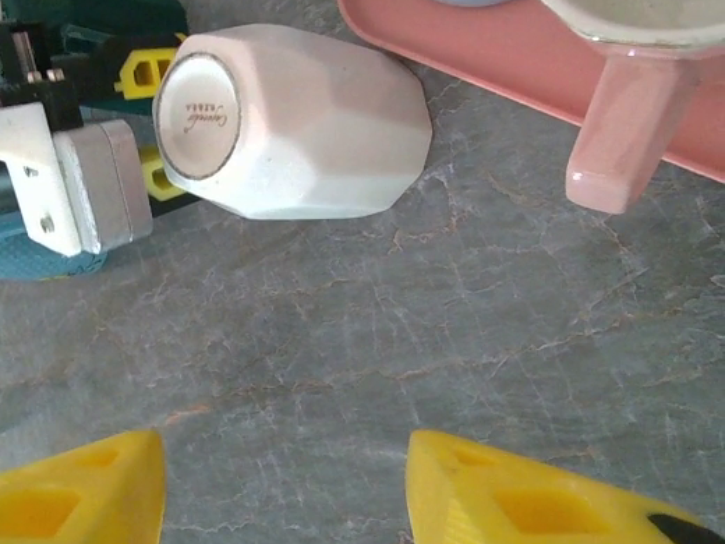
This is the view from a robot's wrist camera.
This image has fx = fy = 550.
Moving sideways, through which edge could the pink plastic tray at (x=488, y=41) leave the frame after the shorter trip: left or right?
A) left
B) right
B) right
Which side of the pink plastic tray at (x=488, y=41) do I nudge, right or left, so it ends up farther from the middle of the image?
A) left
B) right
A) left
